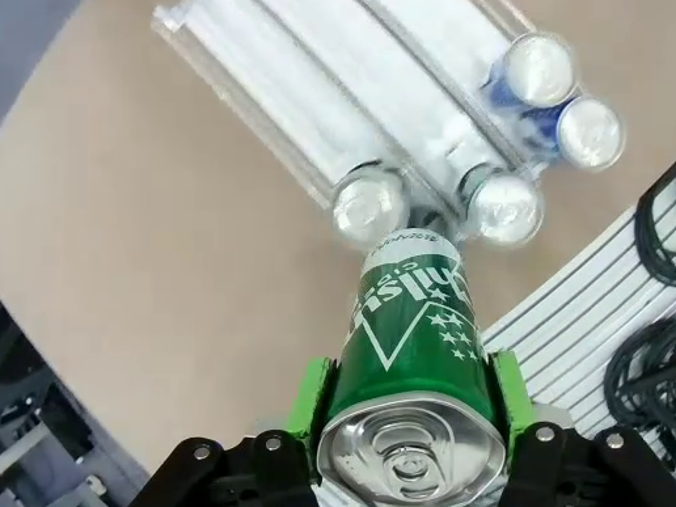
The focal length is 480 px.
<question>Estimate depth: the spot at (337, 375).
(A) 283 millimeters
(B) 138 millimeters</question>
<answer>(B) 138 millimeters</answer>
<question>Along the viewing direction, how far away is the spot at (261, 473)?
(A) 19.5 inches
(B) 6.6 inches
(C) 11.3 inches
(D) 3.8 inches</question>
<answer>(D) 3.8 inches</answer>
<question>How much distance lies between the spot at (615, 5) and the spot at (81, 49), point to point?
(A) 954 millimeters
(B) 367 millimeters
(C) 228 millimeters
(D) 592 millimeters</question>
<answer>(D) 592 millimeters</answer>
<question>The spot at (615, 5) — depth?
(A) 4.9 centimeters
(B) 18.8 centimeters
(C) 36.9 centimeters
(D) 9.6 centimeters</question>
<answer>(C) 36.9 centimeters</answer>
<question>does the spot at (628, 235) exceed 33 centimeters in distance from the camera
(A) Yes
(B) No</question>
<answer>(A) Yes</answer>
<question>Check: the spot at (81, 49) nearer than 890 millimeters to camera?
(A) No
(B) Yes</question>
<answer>(B) Yes</answer>
